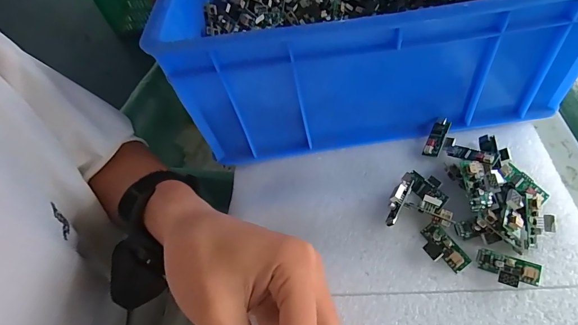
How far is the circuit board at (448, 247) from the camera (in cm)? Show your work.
Opposite edges: (424, 228), (461, 271)
Real span ≈ 4.0 cm
Apparent span = sqrt((461 - 424)^2 + (271 - 228)^2) = 57 px
Focal length ≈ 340 px
Distance from the camera = focal length * real span / apparent span = 340 * 4.0 / 57 = 23.9 cm
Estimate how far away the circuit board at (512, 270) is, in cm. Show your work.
Opposite edges: (475, 261), (540, 279)
Real span ≈ 4.5 cm
Apparent span = sqrt((540 - 475)^2 + (279 - 261)^2) = 67 px
Distance from the camera = focal length * real span / apparent span = 340 * 4.5 / 67 = 22.8 cm
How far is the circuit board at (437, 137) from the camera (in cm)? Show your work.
Opposite edges: (445, 118), (429, 157)
Real span ≈ 3.6 cm
Apparent span = sqrt((445 - 429)^2 + (157 - 118)^2) = 42 px
Distance from the camera = focal length * real span / apparent span = 340 * 3.6 / 42 = 29.1 cm
